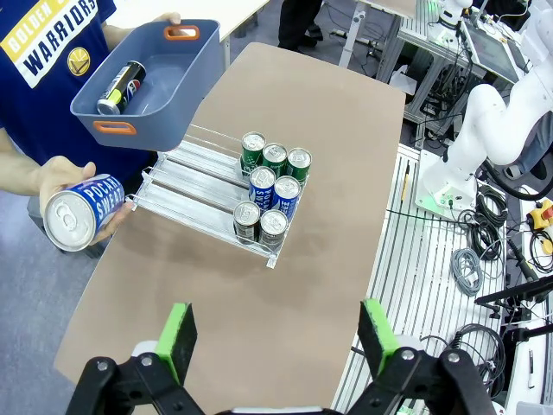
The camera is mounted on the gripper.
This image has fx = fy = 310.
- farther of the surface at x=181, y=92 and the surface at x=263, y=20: The surface at x=263, y=20
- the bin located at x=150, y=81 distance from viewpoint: 559 millimeters
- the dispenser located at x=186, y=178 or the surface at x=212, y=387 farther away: The dispenser located at x=186, y=178
